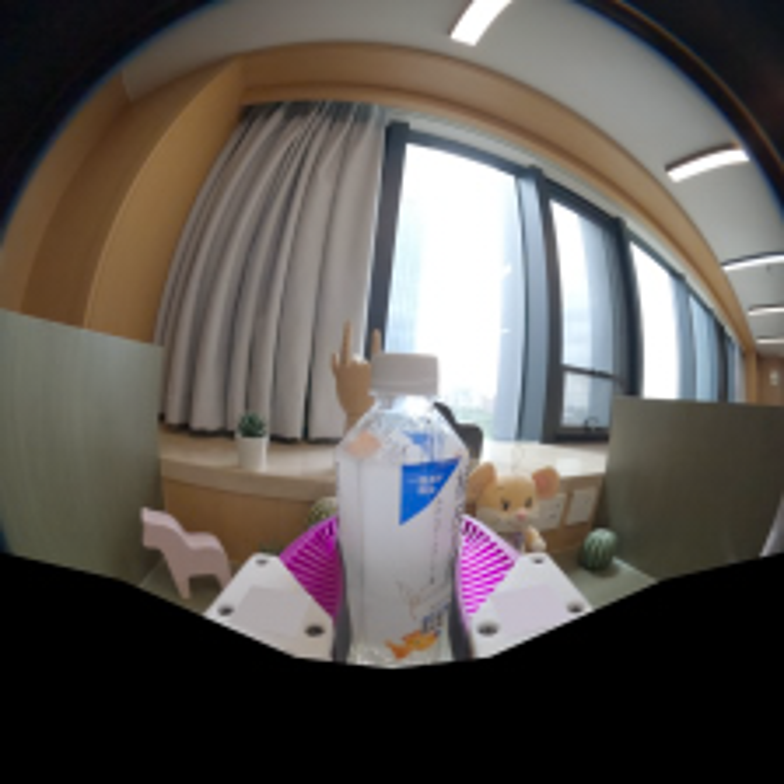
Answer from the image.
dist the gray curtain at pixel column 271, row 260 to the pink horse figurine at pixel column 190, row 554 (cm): 73
